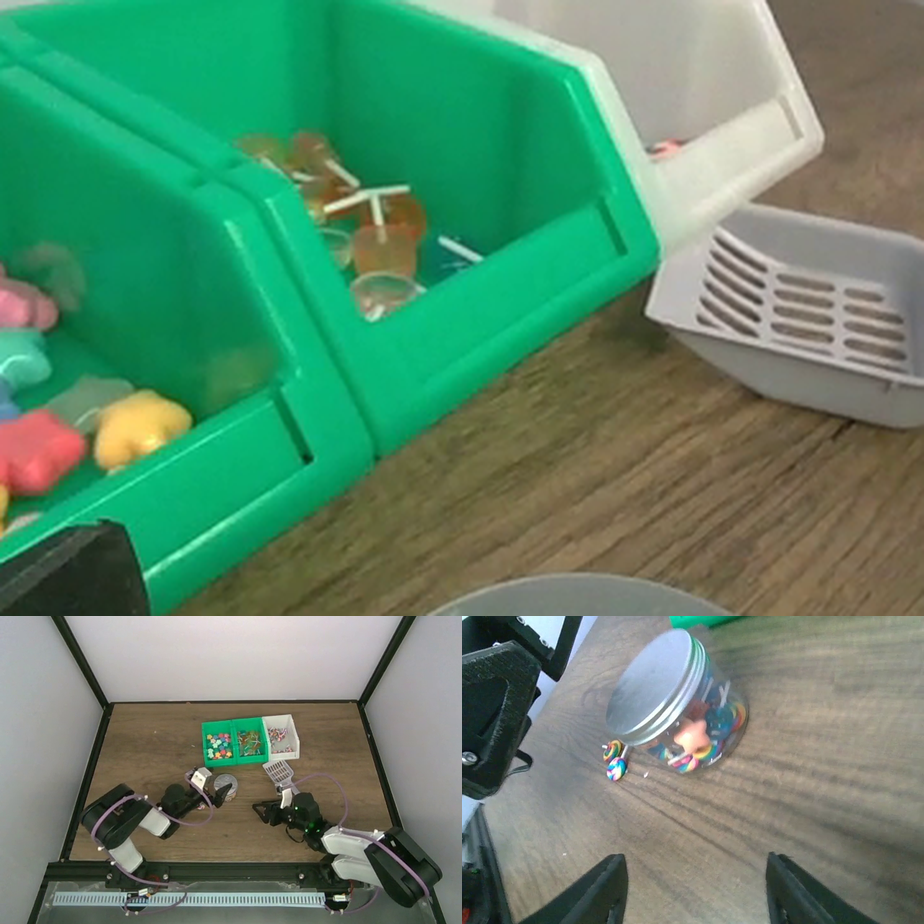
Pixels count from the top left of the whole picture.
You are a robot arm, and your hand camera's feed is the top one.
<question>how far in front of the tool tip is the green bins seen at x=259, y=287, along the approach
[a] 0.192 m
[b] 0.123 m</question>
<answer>b</answer>
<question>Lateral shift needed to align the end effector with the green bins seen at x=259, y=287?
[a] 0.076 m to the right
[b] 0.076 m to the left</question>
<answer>b</answer>
